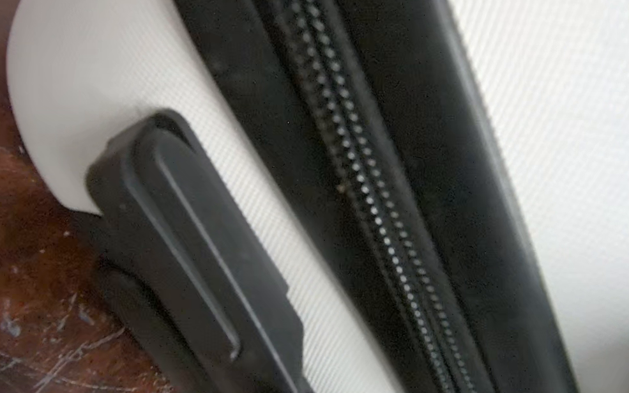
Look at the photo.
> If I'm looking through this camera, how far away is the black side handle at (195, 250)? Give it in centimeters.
I'd estimate 8 centimetres.
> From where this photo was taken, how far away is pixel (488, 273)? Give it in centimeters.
7 centimetres, roughly.
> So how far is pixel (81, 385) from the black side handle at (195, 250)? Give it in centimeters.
Close to 8 centimetres.
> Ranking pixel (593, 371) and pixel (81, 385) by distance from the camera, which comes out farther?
Pixel (81, 385), I'd say.
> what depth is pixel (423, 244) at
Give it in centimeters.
Looks like 7 centimetres.
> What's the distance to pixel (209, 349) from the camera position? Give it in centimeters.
About 9 centimetres.
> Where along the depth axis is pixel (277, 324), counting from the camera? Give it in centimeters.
The camera is 9 centimetres from pixel (277, 324).
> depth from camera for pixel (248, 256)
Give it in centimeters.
Approximately 9 centimetres.
